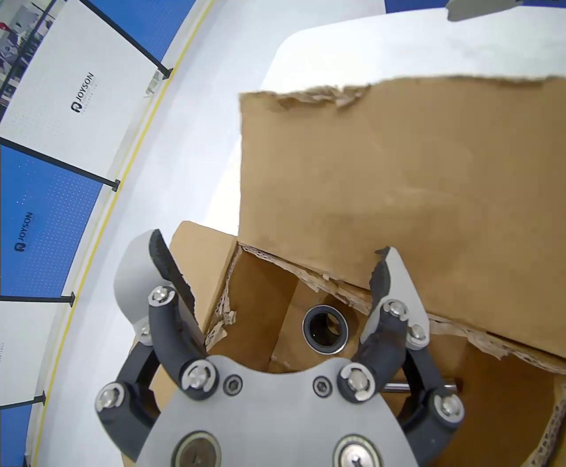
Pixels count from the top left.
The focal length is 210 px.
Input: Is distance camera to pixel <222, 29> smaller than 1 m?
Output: No.
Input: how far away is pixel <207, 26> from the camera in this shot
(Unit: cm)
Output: 216.2 cm.
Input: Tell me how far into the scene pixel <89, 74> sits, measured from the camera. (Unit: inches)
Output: 70.3 in.
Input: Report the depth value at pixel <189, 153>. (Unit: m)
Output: 1.722 m.
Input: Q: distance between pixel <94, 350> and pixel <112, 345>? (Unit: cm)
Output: 30.3 cm.
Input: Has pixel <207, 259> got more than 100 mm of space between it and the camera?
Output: Yes.
